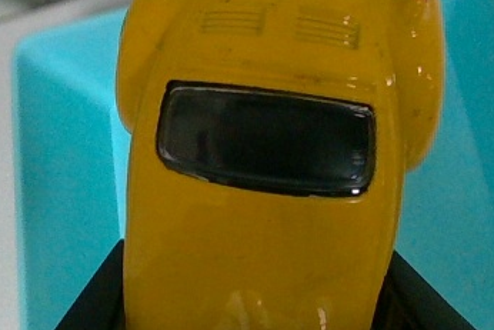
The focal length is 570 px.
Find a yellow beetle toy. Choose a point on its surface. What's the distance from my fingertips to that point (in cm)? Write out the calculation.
Where the fingertips would meet: at (236, 245), depth ≈ 10.2 cm
Yellow beetle toy: at (266, 202), depth ≈ 7.1 cm
Ahead = object depth − fingertip depth = 7.1 − 10.2 = -3.1 cm
Right of the fingertips ≈ 0.1 cm
Down from the fingertips ≈ -1.2 cm
Straight-line distance = √(ahead² + right² + down²) = √((-3.1)² + 0.1² + (-1.2)²) = 3.3 cm
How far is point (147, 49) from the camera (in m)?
0.085
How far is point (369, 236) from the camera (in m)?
0.072
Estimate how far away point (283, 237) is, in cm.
7.2
